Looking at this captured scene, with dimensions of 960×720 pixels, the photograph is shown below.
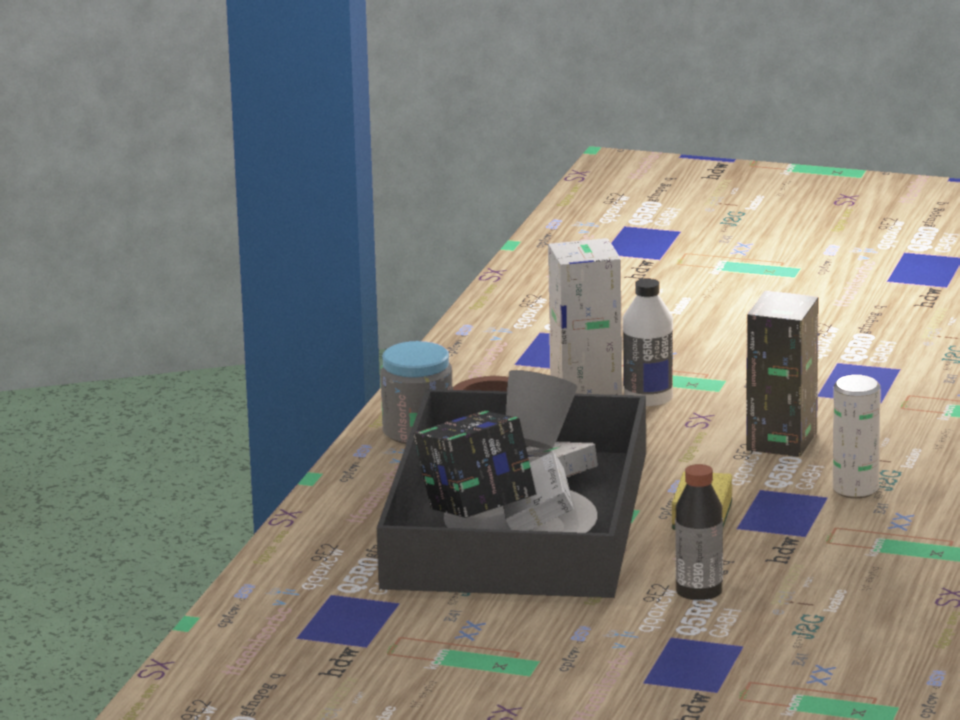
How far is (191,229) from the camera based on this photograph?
7.040 meters

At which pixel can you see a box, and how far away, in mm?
(475, 464), 4305 mm

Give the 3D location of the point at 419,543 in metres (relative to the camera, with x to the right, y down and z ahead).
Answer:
(-0.066, 0.200, 4.250)

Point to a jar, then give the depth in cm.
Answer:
(410,383), 459.4 cm

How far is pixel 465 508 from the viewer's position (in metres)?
4.303

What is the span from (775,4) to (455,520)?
2.915 meters

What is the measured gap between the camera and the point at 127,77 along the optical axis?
6904mm

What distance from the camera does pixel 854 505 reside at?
444.7 cm

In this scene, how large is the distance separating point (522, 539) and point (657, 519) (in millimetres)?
249

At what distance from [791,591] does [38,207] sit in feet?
9.778

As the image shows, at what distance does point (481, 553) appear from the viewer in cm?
424.5

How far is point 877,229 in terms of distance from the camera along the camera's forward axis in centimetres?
524.3

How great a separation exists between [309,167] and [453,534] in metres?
1.494

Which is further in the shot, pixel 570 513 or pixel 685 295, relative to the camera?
pixel 685 295

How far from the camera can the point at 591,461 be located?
450.1 cm

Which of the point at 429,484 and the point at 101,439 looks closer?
the point at 429,484

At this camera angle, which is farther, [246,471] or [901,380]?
[246,471]

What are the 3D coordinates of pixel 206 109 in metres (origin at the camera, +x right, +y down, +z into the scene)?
(-0.488, -0.447, 6.960)

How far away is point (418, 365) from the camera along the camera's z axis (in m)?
4.591
